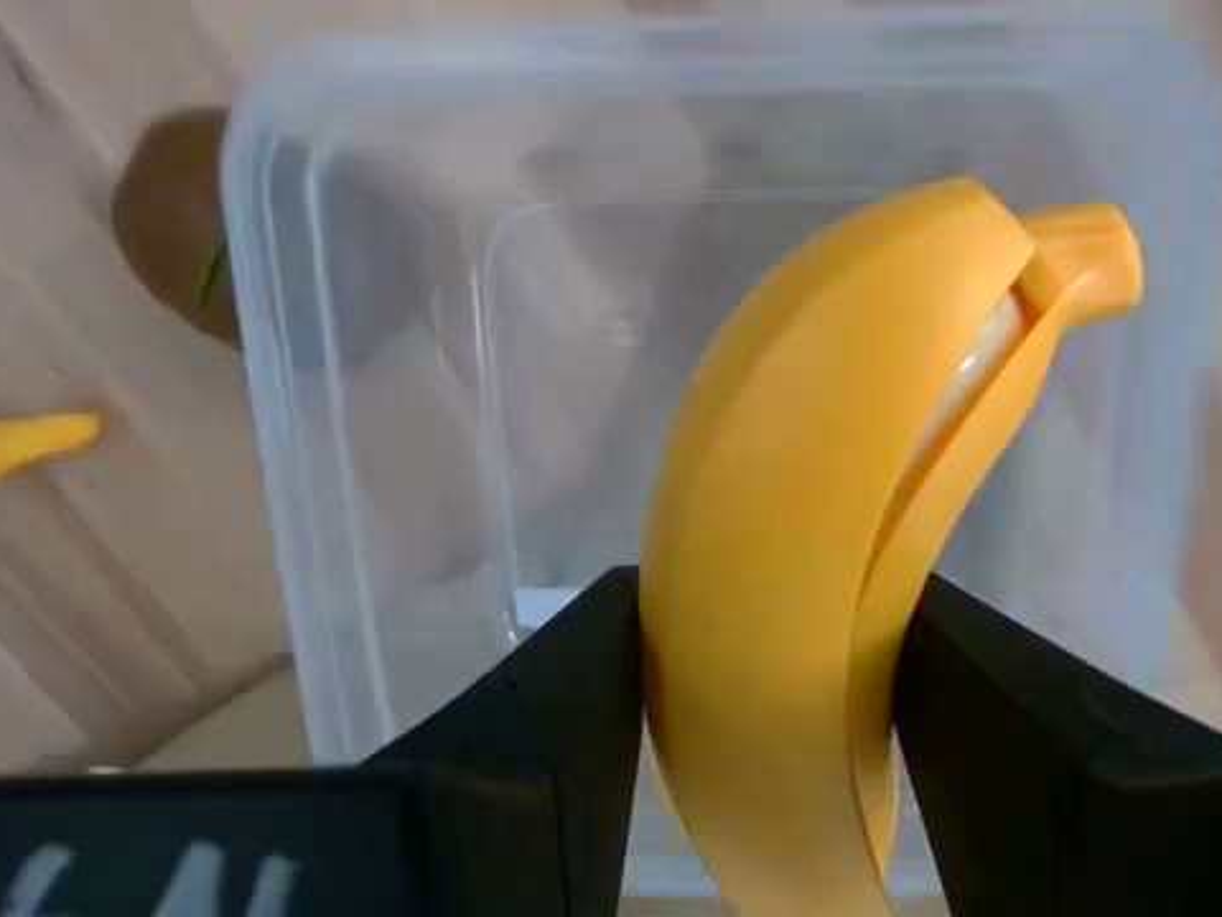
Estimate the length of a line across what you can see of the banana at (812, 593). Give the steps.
Real size: about 7.9 cm
Edge pixels: (704, 863), (977, 184)
Apparent size = sqrt((977 - 704)^2 + (863 - 184)^2) = 732 px
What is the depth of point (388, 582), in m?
0.241
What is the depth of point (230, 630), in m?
0.251
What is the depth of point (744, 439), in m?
0.079
